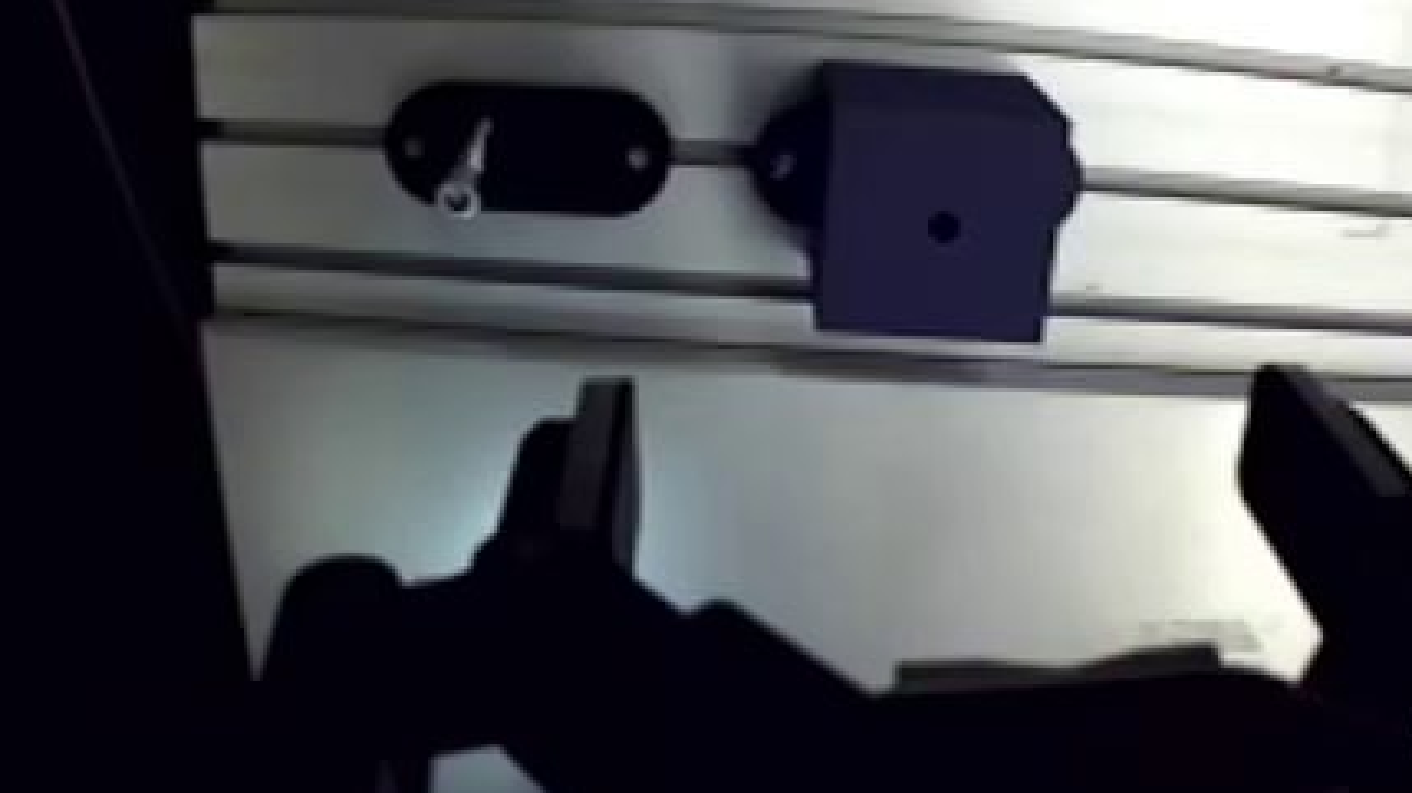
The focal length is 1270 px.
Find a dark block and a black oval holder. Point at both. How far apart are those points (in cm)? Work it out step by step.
Dark block: at (933, 205), depth ≈ 38.6 cm
Black oval holder: at (544, 149), depth ≈ 44.3 cm
Difference in the image plane ≈ 12.9 cm
Depth difference = 44.3 - 38.6 = 5.7 cm
Straight-line distance = sqrt(difference in the image plane^2 + depth difference^2) = sqrt(12.9^2 + 5.7^2) = 14.1 cm
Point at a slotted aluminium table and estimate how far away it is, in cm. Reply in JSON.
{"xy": [1374, 57], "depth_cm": 43.1}
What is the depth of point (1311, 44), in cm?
43.1
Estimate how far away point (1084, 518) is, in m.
0.490
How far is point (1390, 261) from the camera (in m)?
0.458
